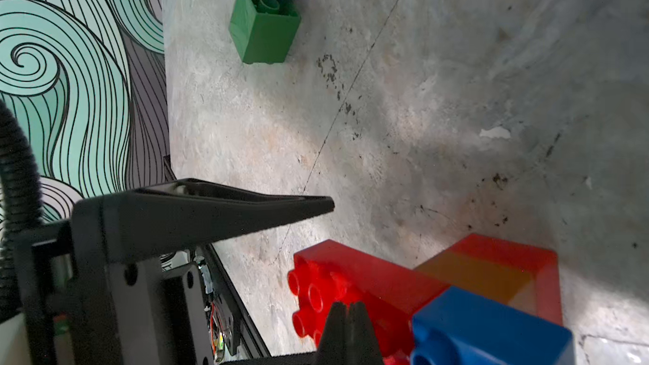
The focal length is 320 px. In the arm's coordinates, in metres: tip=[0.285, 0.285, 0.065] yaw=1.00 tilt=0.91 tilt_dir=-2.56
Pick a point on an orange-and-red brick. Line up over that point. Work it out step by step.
Orange-and-red brick: at (492, 274)
Where the gripper would land: (460, 250)
Gap right in the picture ≈ 0.024 m
Gap up in the picture ≈ 0.008 m (as if seen from straight overhead; perspective puts the point's pixel below the landing spot)
Picture right, in the arm's axes = (cos(yaw), sin(yaw)) = (cos(1.00), sin(1.00)) = (0.540, 0.841)
Picture up, in the arm's axes = (-sin(yaw), cos(yaw)) = (-0.841, 0.540)
Move = gap right × picture right + gap up × picture up = 0.024 × (0.540, 0.841) + 0.008 × (-0.841, 0.540) = (0.006, 0.025) m
Target = tip + move = (0.285, 0.285) + (0.006, 0.025) = (0.291, 0.310) m
Distance to move = √(0.006² + 0.025²) = 0.026 m
Lined up already (within 0.02 m)? 0.026 ≥ 0.02, so no
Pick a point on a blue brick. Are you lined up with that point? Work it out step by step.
Blue brick: at (492, 347)
Where the gripper would land: (460, 250)
Gap right in the picture ≈ 0.040 m
Gap up in the picture ≈ 0.012 m (as if seen from straight overhead; perspective puts the point's pixel below the landing spot)
Picture right, in the arm's axes = (cos(yaw), sin(yaw)) = (cos(1.00), sin(1.00)) = (0.540, 0.841)
Picture up, in the arm's axes = (-sin(yaw), cos(yaw)) = (-0.841, 0.540)
Move = gap right × picture right + gap up × picture up = 0.040 × (0.540, 0.841) + 0.012 × (-0.841, 0.540) = (0.012, 0.040) m
Target = tip + move = (0.285, 0.285) + (0.012, 0.040) = (0.297, 0.325) m
Distance to move = √(0.012² + 0.040²) = 0.042 m
Lined up (within 0.02 m)? 0.042 ≥ 0.02, so no
